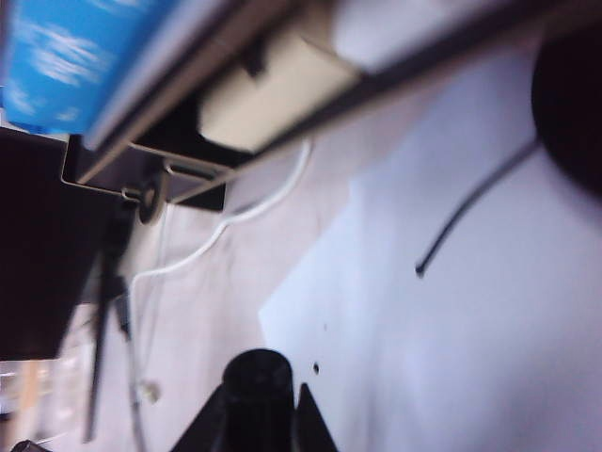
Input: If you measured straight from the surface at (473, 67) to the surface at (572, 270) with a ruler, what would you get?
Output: Roughly 9.4 centimeters
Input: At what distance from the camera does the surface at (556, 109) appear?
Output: Roughly 13.3 centimeters
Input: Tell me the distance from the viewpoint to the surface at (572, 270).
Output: Roughly 13.6 centimeters
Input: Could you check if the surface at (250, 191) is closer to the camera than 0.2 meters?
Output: Nope
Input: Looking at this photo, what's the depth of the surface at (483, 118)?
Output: Roughly 17.3 centimeters
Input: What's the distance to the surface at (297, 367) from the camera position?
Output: Roughly 24.4 centimeters
